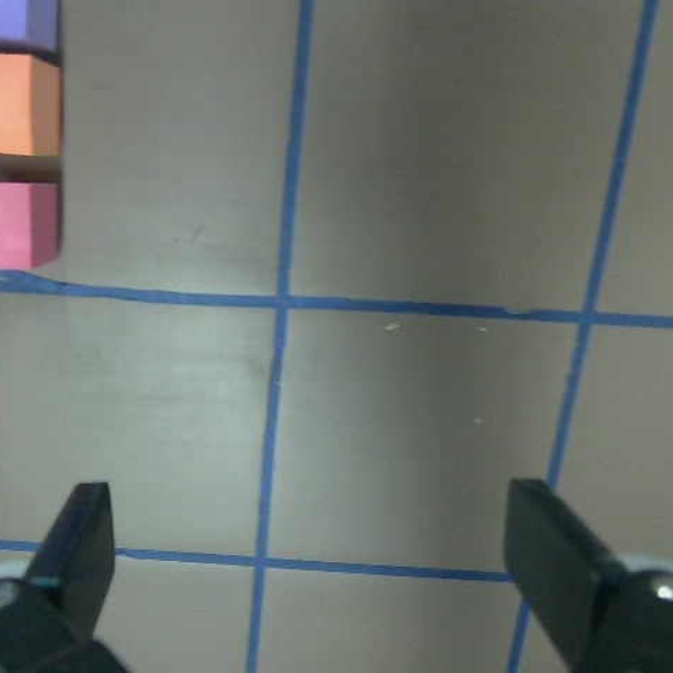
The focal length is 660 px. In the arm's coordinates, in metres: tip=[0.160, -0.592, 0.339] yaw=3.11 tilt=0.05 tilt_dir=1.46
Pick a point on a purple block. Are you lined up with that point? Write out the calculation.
Purple block: pixel (20, 24)
Where the gripper would land: (288, 270)
Offset right in the image ≈ -0.160 m
Offset up in the image ≈ 0.162 m
Image right, in the arm's axes = (cos(yaw), sin(yaw)) = (cos(3.11), sin(3.11)) = (-1.000, 0.032)
Image up, in the arm's axes = (-sin(yaw), cos(yaw)) = (-0.032, -1.000)
Move = offset right × image right + offset up × image up = -0.160 × (-1.000, 0.032) + 0.162 × (-0.032, -1.000) = (0.155, -0.167) m
Target = tip + move = (0.160, -0.592) + (0.155, -0.167) = (0.315, -0.759) m
Length of the move = √(0.155² + (-0.167)²) = 0.228 m
Lined up (within 0.02 m)? 0.228 ≥ 0.02, so no
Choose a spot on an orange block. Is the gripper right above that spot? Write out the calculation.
Orange block: pixel (2, 97)
Where the gripper would land: (288, 270)
Offset right in the image ≈ -0.179 m
Offset up in the image ≈ 0.121 m
Image right, in the arm's axes = (cos(yaw), sin(yaw)) = (cos(3.11), sin(3.11)) = (-1.000, 0.032)
Image up, in the arm's axes = (-sin(yaw), cos(yaw)) = (-0.032, -1.000)
Move = offset right × image right + offset up × image up = -0.179 × (-1.000, 0.032) + 0.121 × (-0.032, -1.000) = (0.175, -0.127) m
Target = tip + move = (0.160, -0.592) + (0.175, -0.127) = (0.335, -0.719) m
Length of the move = √(0.175² + (-0.127)²) = 0.216 m
Lined up (within 0.02 m)? 0.216 ≥ 0.02, so no
